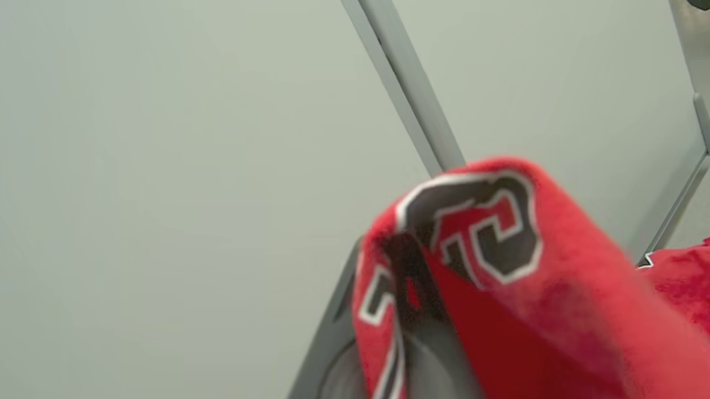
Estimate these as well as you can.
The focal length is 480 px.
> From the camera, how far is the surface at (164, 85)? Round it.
0.47 meters
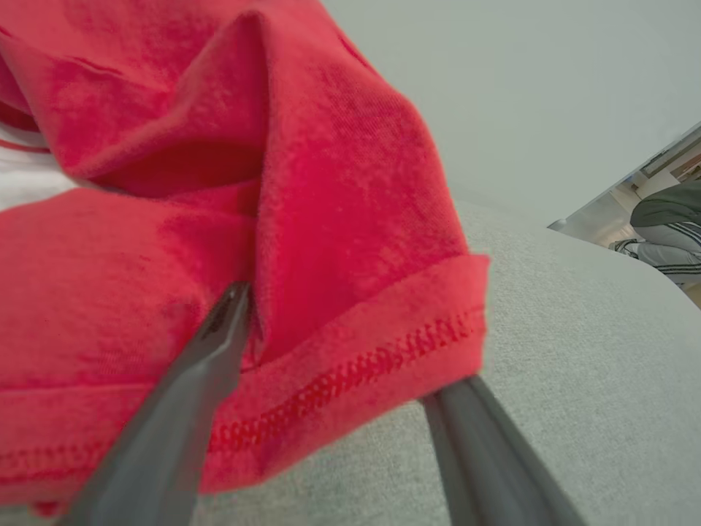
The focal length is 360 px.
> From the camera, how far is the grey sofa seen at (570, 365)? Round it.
0.25 meters
